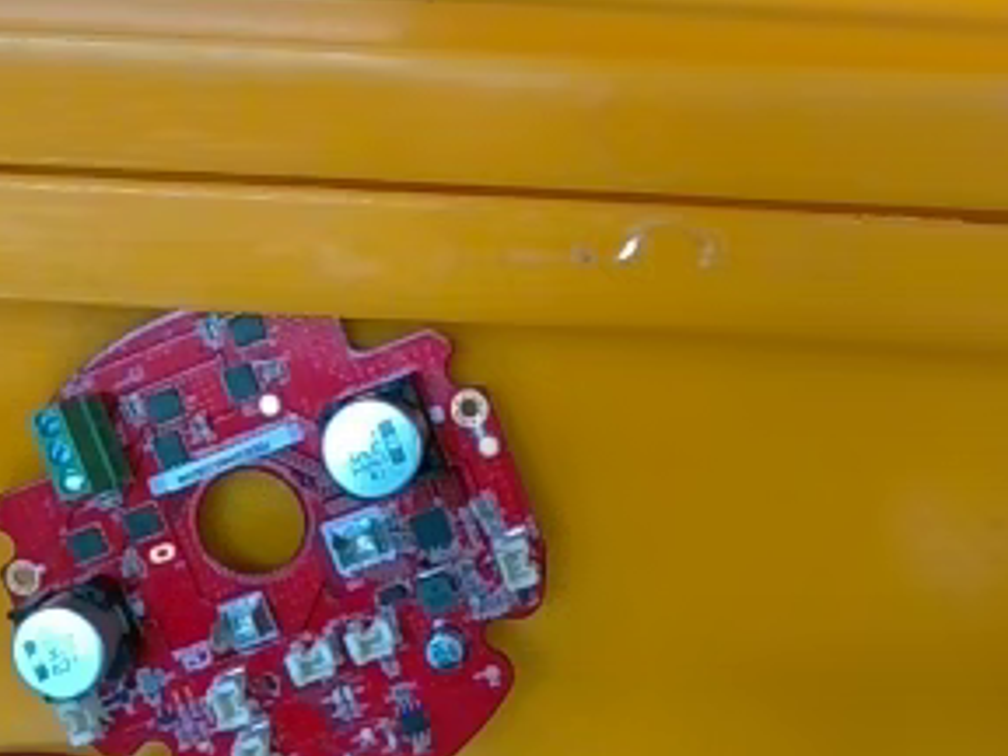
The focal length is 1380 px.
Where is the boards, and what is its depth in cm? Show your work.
Pixel: (264, 554)
Edges: (17, 553), (541, 579)
Span in pixels = sqrt((541 - 17)^2 + (579 - 553)^2) = 525 px
True span: about 9.2 cm
Depth = focal length * true span / span in pixels = 1380 * 9.2 / 525 = 24.2 cm
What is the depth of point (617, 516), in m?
0.24
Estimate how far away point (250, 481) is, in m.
0.24
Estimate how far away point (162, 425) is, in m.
0.23
